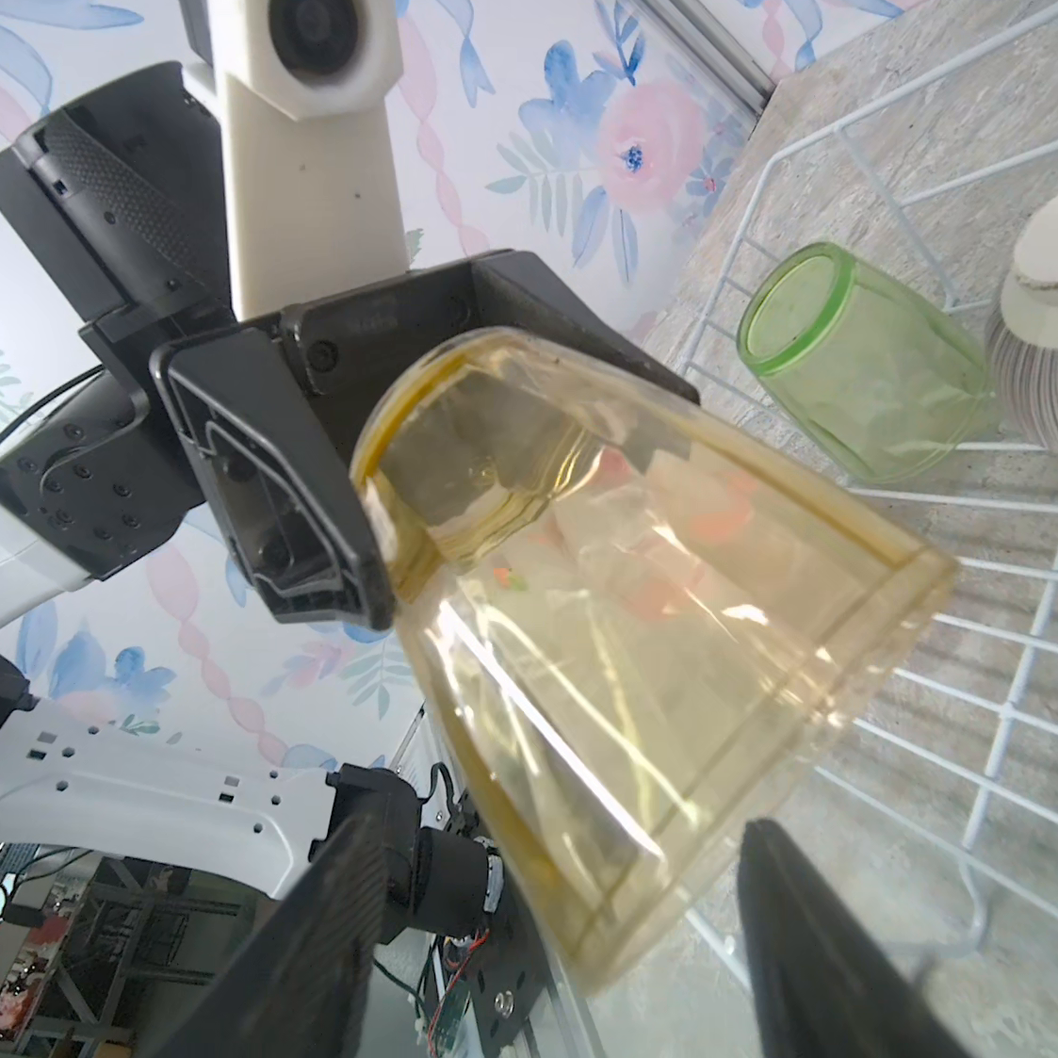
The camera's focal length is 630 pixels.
Give the pixel coordinates of a green tumbler. Answer: <867, 359>
